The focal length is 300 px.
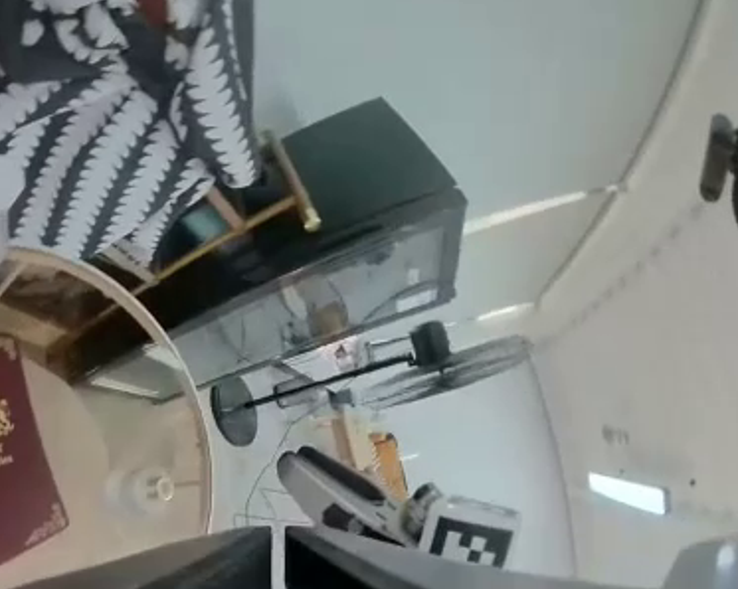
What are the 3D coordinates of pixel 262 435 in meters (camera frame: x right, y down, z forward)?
(-0.615, 0.840, 1.562)

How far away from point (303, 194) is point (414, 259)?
0.256 m

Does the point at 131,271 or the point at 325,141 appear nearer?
the point at 131,271

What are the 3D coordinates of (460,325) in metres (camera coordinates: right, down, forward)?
(1.037, 0.320, 3.519)

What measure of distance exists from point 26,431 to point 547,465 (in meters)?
4.892

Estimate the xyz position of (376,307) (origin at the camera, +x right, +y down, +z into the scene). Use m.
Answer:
(0.021, 0.032, 0.779)

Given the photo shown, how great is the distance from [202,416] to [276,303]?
28.8cm

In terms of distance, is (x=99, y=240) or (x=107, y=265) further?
(x=107, y=265)

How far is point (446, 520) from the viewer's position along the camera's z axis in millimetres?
154

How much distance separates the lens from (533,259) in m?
2.475

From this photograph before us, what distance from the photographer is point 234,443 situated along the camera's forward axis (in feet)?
4.006

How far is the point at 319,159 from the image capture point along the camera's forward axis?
0.667 m

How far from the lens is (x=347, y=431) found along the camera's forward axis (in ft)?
6.504

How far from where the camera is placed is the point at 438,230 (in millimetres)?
593

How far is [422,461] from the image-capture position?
3736 millimetres

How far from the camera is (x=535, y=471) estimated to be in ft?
11.651

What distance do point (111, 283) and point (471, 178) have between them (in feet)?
4.902

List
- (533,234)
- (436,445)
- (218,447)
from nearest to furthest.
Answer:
(218,447), (533,234), (436,445)

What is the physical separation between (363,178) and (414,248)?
167mm

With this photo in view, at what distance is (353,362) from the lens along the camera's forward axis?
2.794 m

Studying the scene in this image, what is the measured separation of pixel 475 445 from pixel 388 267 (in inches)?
156.59

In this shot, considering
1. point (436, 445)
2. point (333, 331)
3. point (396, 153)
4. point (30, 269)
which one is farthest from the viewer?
point (436, 445)

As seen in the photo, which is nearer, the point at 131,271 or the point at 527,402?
the point at 131,271
